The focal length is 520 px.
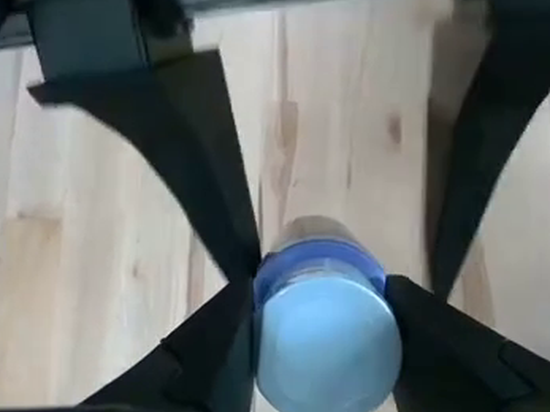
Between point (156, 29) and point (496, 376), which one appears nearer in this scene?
point (496, 376)

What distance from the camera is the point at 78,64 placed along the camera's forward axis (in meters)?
0.109

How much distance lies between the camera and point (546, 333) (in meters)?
0.285

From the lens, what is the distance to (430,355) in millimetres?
81

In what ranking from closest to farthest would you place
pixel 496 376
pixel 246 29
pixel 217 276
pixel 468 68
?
1. pixel 496 376
2. pixel 468 68
3. pixel 217 276
4. pixel 246 29

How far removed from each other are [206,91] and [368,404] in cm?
8.5

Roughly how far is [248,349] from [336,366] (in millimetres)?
16

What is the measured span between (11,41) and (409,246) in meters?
0.246

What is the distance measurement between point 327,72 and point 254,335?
0.268 meters

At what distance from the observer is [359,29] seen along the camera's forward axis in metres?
0.336

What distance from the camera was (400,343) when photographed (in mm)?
91

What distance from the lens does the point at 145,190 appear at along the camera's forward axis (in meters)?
0.337

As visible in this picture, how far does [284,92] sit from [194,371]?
285 mm

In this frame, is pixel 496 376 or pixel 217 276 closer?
pixel 496 376

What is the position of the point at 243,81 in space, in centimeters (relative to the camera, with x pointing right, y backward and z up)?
(-2.1, -34.1, 8.1)

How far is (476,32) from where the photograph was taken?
110 mm

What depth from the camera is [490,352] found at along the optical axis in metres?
0.072

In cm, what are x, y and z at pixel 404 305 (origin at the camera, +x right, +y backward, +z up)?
(2.3, -9.2, -1.8)

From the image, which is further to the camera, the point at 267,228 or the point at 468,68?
the point at 267,228

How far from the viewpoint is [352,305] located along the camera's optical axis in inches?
3.49

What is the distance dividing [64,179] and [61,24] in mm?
261

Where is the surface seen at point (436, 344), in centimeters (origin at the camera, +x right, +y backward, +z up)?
(2.5, -7.8, -2.1)

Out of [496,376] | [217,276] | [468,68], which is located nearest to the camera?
[496,376]
